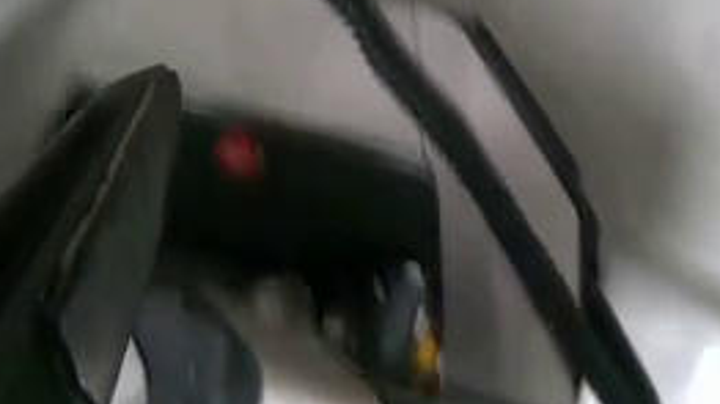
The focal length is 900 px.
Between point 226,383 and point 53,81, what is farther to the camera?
point 53,81

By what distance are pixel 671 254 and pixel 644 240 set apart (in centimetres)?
2.5

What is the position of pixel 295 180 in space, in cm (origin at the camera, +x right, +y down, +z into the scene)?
(-3.8, -1.4, 56.2)

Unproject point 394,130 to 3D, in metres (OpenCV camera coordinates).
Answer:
(0.022, -0.043, 0.540)

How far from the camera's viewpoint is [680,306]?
73.3 cm

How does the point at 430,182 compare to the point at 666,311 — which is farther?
the point at 666,311

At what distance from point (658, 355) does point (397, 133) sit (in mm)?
347

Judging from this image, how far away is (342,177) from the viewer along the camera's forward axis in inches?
21.79

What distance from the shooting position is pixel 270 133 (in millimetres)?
565

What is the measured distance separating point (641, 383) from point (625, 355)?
0.02m

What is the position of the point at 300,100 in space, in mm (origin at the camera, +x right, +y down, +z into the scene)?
(-35, -63, 557)

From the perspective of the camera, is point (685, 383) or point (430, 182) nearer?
point (430, 182)

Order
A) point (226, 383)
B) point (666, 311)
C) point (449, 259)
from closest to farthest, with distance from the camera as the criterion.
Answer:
point (226, 383) < point (449, 259) < point (666, 311)

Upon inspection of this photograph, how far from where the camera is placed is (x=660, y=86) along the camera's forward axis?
71.6 cm

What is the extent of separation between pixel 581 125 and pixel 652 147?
6.2 centimetres

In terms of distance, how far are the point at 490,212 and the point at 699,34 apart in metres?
0.30

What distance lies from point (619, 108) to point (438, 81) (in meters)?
0.27

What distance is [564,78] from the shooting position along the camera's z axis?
0.74m

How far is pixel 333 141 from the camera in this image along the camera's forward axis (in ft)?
1.81

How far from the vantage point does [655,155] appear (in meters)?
0.72

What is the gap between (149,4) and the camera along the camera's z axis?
0.58 metres

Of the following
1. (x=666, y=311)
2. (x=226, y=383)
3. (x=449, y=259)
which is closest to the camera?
(x=226, y=383)

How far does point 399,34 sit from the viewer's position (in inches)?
20.85
